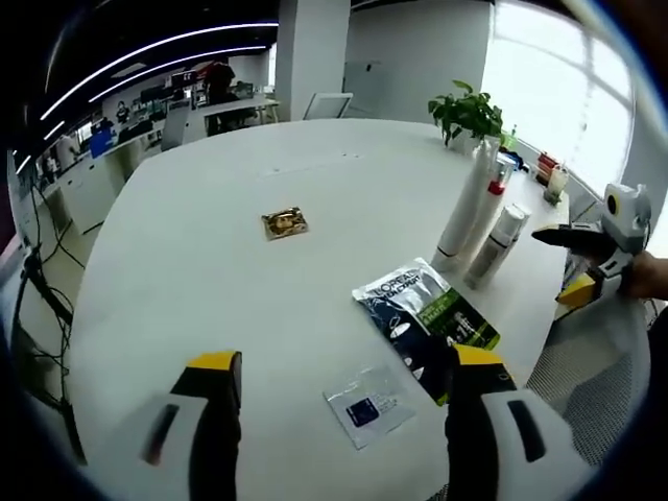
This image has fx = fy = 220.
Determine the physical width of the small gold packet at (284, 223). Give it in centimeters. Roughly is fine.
6cm wide.
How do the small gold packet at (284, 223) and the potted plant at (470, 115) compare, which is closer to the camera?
The small gold packet is closest.
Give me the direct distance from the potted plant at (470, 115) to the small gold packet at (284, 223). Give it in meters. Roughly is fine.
Roughly 0.87m.
